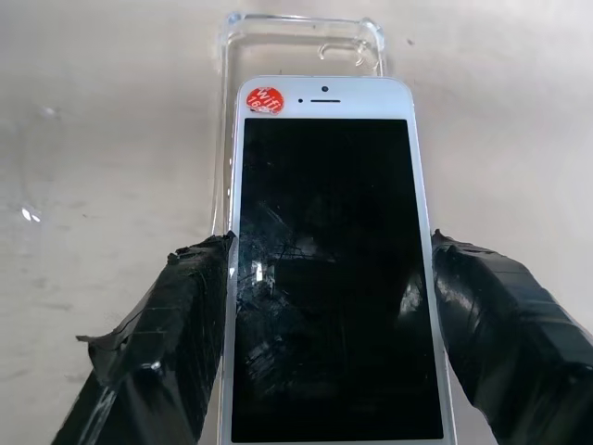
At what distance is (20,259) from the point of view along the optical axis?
0.105m

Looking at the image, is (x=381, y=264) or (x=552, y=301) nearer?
(x=552, y=301)

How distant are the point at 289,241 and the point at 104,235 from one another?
5.7 cm

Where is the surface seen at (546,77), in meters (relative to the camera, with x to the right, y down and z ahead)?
(0.100, -0.057, 0.142)

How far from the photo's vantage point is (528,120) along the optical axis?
0.443 ft

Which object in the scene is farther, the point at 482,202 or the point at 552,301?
the point at 482,202

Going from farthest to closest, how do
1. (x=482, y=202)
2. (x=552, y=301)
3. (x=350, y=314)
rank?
(x=482, y=202)
(x=350, y=314)
(x=552, y=301)

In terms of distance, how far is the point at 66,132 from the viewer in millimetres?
118

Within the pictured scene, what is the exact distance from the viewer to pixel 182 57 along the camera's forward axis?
0.129 m

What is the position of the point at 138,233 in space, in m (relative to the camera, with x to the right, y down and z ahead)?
(-0.047, 0.003, 0.111)

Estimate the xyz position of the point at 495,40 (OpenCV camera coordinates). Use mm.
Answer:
(81, -72, 144)

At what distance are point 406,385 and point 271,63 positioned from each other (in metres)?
0.112

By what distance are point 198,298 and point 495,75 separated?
13.8 centimetres

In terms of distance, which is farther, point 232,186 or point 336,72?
point 336,72

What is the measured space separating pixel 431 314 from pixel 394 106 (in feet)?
0.217

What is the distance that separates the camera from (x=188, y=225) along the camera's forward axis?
0.114m

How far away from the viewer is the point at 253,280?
9.6 cm

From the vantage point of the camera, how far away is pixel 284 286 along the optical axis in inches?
3.70

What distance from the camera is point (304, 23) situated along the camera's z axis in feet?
0.444

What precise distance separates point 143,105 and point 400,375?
114mm

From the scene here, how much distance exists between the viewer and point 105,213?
4.39 inches

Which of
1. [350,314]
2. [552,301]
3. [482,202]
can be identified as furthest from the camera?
[482,202]

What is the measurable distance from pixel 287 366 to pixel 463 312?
4.2 centimetres
